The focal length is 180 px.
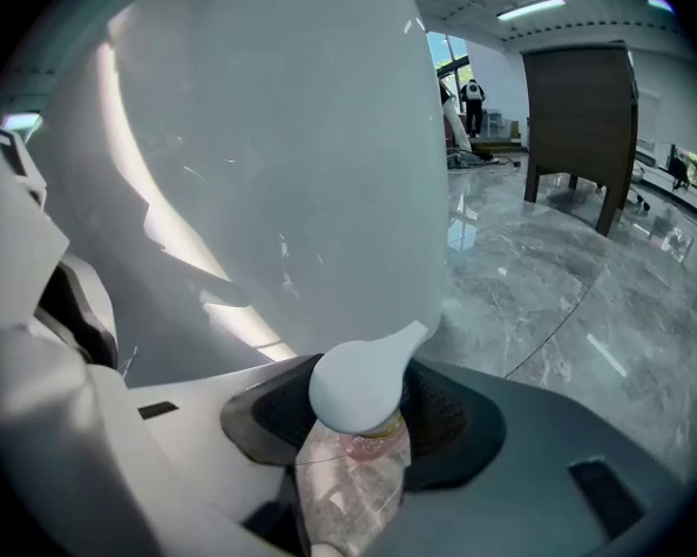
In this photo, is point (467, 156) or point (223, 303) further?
point (467, 156)

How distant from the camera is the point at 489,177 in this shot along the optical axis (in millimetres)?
1027

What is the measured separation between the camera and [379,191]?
0.143 metres

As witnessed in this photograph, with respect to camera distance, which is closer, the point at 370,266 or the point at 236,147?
the point at 236,147

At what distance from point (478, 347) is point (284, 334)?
325 millimetres

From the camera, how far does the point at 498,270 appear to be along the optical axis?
0.382 m

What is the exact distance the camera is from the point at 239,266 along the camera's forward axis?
0.464 feet

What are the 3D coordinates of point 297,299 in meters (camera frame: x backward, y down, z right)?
(-0.177, 0.021, -0.052)

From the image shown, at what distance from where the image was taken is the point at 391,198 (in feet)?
0.491

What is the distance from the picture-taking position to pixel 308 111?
0.096m

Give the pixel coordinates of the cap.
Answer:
(358, 382)

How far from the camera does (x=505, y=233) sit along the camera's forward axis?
1.579ft

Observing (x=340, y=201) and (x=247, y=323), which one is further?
(x=247, y=323)

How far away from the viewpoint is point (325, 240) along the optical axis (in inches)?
6.04

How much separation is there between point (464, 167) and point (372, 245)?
2.089 metres

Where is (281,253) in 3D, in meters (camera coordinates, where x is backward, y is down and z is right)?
(-0.147, -0.021, -0.058)

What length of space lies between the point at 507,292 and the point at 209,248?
52.4 centimetres

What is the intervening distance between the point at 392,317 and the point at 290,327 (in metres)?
0.136

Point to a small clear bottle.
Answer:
[369, 446]
